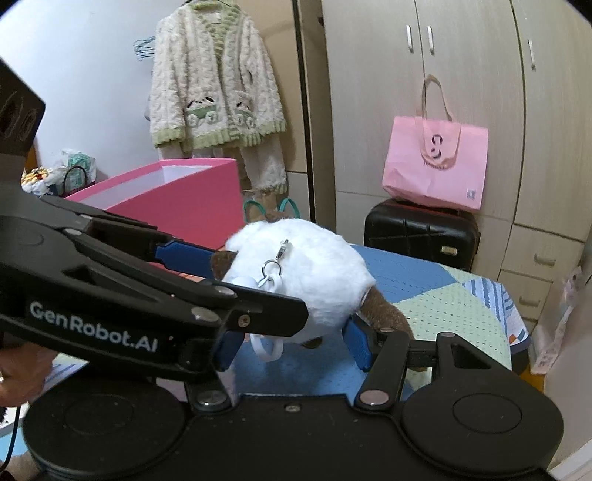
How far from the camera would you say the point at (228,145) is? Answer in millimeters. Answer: 997 mm
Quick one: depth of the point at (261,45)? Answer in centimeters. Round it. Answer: 90 cm
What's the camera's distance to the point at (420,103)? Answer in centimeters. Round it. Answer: 73 cm
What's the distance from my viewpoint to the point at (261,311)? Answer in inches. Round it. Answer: 4 in
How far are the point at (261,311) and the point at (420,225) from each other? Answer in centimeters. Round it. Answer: 74 cm
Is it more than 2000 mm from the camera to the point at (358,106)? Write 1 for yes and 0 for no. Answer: 0
